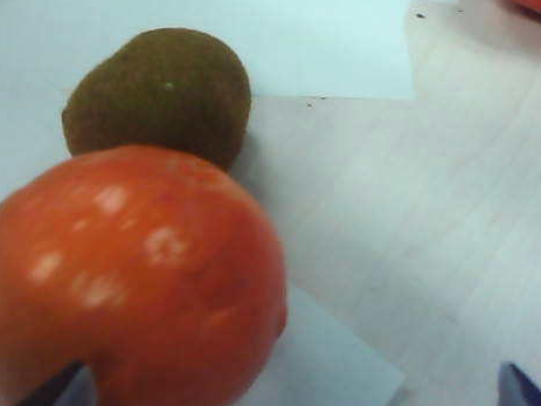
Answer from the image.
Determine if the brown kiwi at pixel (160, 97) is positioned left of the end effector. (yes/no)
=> yes
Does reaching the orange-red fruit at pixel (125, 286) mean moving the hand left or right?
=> left
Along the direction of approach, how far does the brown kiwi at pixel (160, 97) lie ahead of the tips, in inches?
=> 3.8 in
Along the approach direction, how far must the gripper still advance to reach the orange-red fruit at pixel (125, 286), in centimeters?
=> 1.5 cm
